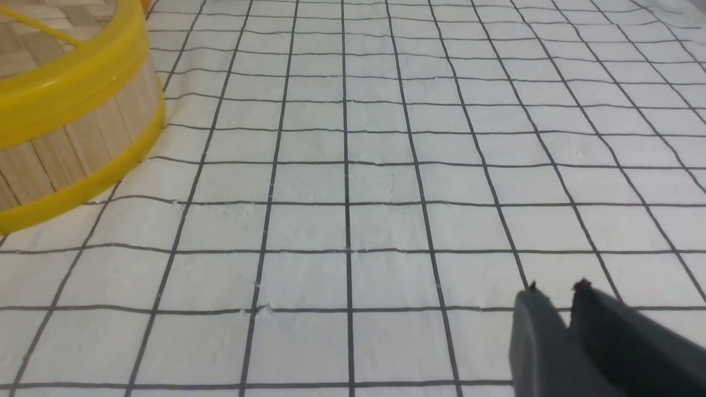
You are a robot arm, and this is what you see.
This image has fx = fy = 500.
The camera is separated from point [315, 264] by 10.8 in.
Point [37, 116] is at a depth of 10.3 in.
Measured from the camera, point [190, 221] is 11.7 in away.
Looking through the camera, point [614, 84] is about 17.1 in away.
The estimated depth of point [44, 43] from the camera is 12.0 in.
The picture puts point [174, 82] at a depth of 16.3 in.
